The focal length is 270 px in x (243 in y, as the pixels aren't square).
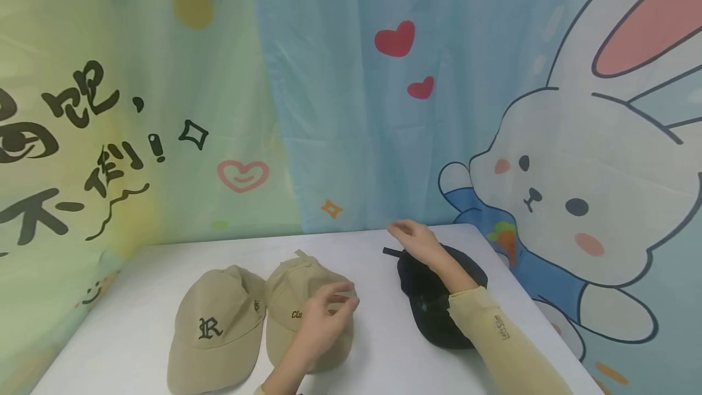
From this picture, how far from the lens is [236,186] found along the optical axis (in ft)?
2.254

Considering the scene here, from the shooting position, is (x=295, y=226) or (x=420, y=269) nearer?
(x=420, y=269)

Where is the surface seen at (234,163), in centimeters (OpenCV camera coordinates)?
(-25.7, -9.3, 65.1)

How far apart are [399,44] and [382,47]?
33 millimetres

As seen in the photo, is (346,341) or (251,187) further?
(251,187)

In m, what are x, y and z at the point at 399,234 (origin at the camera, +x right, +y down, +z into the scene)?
(0.112, 0.079, 0.525)

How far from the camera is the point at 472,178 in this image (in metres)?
0.687

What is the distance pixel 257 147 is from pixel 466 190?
0.568 metres

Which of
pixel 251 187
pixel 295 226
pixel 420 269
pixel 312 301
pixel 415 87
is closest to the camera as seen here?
pixel 312 301

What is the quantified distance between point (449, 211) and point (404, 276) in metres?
0.295

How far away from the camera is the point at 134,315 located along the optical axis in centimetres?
60.7

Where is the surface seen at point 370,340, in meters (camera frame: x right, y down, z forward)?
(0.055, 0.302, 0.514)

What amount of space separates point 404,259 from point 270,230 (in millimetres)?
393

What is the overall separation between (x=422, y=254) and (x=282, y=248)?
1.351 ft

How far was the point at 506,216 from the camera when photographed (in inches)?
27.81

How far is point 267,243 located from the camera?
2.558 ft

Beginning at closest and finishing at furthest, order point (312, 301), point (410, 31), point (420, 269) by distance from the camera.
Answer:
point (312, 301), point (410, 31), point (420, 269)

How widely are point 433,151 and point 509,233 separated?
0.324 metres

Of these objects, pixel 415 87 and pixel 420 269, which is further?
pixel 420 269

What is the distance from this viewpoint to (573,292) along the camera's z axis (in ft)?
1.811

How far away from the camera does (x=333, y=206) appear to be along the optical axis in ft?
2.445

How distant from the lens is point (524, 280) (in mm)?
637

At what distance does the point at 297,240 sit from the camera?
0.777 meters
